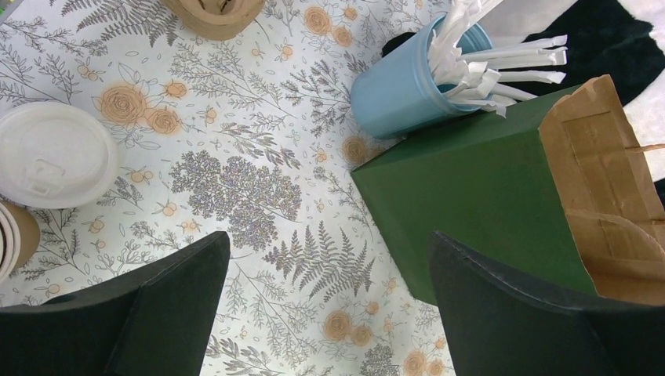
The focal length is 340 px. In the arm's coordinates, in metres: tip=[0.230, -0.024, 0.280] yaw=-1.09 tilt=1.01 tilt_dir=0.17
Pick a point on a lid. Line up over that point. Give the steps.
Lid: at (59, 150)
Where the gripper would land: (232, 220)
Error right in the image: about -0.157 m
Error up in the image: about 0.064 m
Image right, in the arm's axes = (cos(yaw), sin(yaw)) = (cos(-1.09), sin(-1.09)) = (0.462, -0.887)
Image up, in the arm's axes = (-sin(yaw), cos(yaw)) = (0.887, 0.462)
Move = error right * image right + error up * image up = -0.157 * (0.462, -0.887) + 0.064 * (0.887, 0.462) = (-0.016, 0.169) m
Target = tip + move = (0.230, -0.024) + (-0.016, 0.169) = (0.214, 0.145) m
Distance to move = sqrt((-0.016)^2 + 0.169^2) = 0.170 m
Lined up before the move (within 0.02 m)? 0.170 >= 0.02, so no
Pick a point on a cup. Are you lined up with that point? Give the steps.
Cup: at (400, 103)
Where the gripper would land: (232, 220)
Error right in the image: about 0.169 m
Error up in the image: about 0.135 m
Image right, in the arm's axes = (cos(yaw), sin(yaw)) = (cos(-1.09), sin(-1.09)) = (0.462, -0.887)
Image up, in the arm's axes = (-sin(yaw), cos(yaw)) = (0.887, 0.462)
Move = error right * image right + error up * image up = 0.169 * (0.462, -0.887) + 0.135 * (0.887, 0.462) = (0.198, -0.088) m
Target = tip + move = (0.230, -0.024) + (0.198, -0.088) = (0.428, -0.112) m
Distance to move = sqrt(0.198^2 + (-0.088)^2) = 0.217 m
Lined up (within 0.02 m)? 0.217 >= 0.02, so no
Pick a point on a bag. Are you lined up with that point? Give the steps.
Bag: at (529, 183)
Where the gripper would land: (232, 220)
Error right in the image: about 0.168 m
Error up in the image: about 0.031 m
Image right, in the arm's axes = (cos(yaw), sin(yaw)) = (cos(-1.09), sin(-1.09)) = (0.462, -0.887)
Image up, in the arm's axes = (-sin(yaw), cos(yaw)) = (0.887, 0.462)
Move = error right * image right + error up * image up = 0.168 * (0.462, -0.887) + 0.031 * (0.887, 0.462) = (0.105, -0.135) m
Target = tip + move = (0.230, -0.024) + (0.105, -0.135) = (0.335, -0.159) m
Distance to move = sqrt(0.105^2 + (-0.135)^2) = 0.171 m
Lined up (within 0.02 m)? 0.171 >= 0.02, so no
